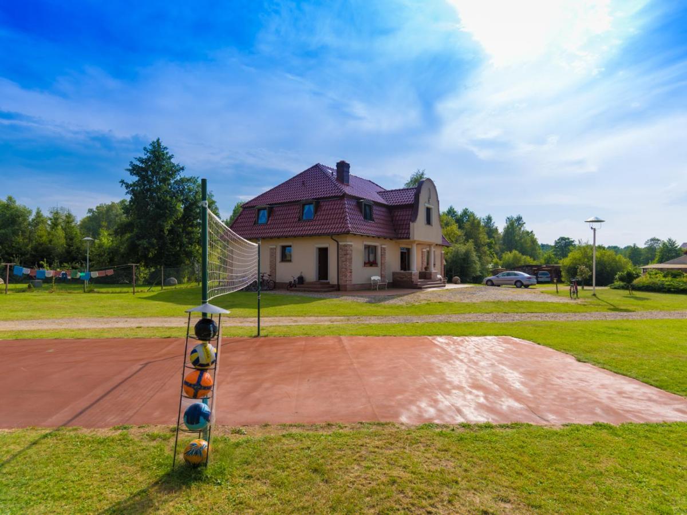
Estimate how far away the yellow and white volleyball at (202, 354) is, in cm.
364.6
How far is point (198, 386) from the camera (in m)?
3.629
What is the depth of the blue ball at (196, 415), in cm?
350.4
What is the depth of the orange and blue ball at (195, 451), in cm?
343.0
